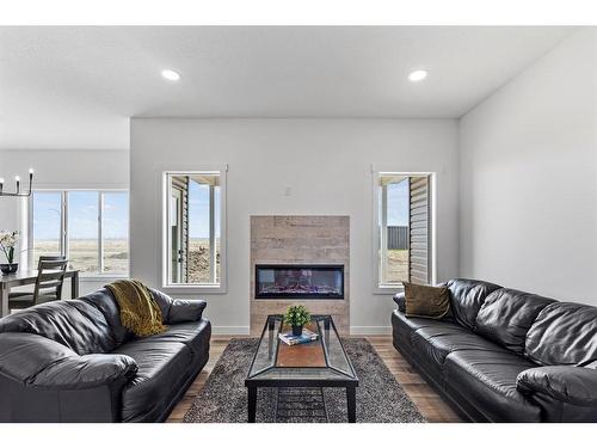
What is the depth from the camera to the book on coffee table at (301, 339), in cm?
243.6
